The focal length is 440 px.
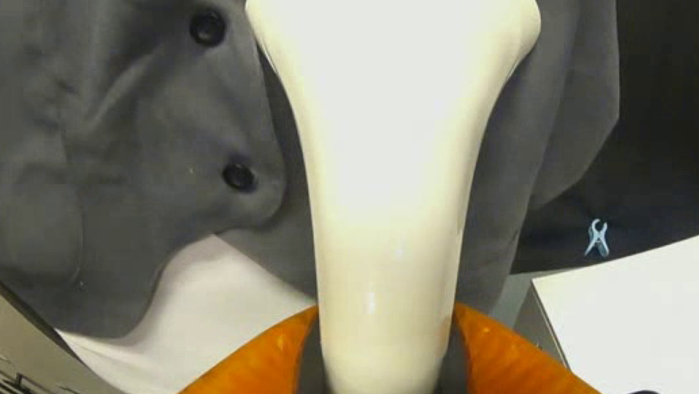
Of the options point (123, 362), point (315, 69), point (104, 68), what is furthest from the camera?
point (123, 362)

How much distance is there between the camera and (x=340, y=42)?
0.127m

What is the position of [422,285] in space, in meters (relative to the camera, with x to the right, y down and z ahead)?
(0.019, 0.028, 0.118)

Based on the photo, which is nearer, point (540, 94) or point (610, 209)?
point (540, 94)

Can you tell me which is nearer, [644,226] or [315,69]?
[315,69]

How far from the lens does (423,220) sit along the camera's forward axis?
0.396 feet

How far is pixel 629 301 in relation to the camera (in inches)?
19.07

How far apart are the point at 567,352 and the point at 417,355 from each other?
0.444 m

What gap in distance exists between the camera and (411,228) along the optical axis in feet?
0.393

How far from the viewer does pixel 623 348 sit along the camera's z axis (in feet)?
1.442

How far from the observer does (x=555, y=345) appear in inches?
18.24

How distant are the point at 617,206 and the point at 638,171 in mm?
148

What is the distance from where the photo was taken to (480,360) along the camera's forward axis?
10.5 cm

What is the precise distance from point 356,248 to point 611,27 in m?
0.192

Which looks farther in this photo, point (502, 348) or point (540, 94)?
point (540, 94)

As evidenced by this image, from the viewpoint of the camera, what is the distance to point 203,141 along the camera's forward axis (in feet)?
0.635

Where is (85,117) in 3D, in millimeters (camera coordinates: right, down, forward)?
(-129, -38, 185)

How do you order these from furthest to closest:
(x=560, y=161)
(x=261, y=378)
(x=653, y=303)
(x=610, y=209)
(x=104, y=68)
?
(x=610, y=209)
(x=653, y=303)
(x=560, y=161)
(x=104, y=68)
(x=261, y=378)

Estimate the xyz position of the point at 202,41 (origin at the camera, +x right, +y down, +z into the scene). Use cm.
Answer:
(-6.2, -7.1, 16.5)

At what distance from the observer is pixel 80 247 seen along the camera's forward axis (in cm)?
22.7

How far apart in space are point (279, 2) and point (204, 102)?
0.219ft

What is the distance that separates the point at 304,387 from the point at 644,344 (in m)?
0.529

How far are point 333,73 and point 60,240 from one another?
0.677 feet
